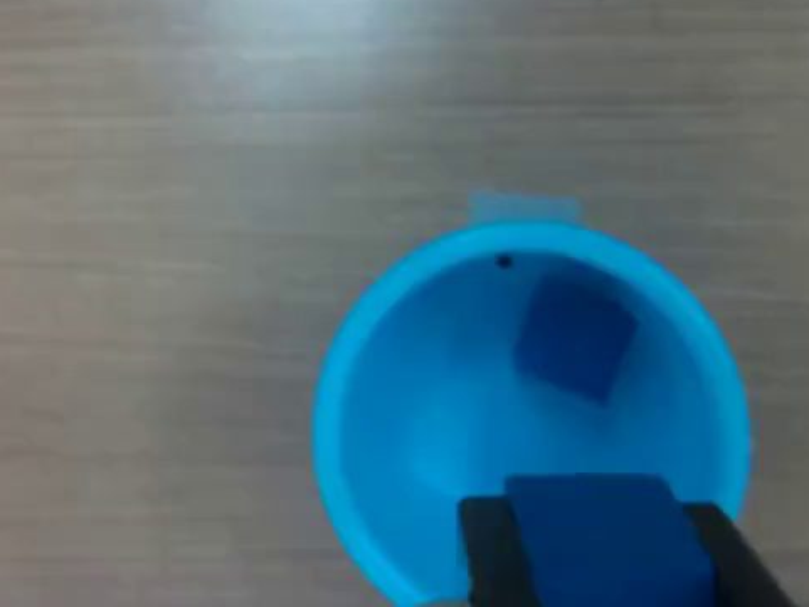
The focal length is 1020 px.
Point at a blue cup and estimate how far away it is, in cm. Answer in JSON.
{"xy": [429, 414], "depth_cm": 30.6}
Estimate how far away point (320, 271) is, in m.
0.32
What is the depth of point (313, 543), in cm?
31.9
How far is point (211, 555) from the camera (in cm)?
32.2
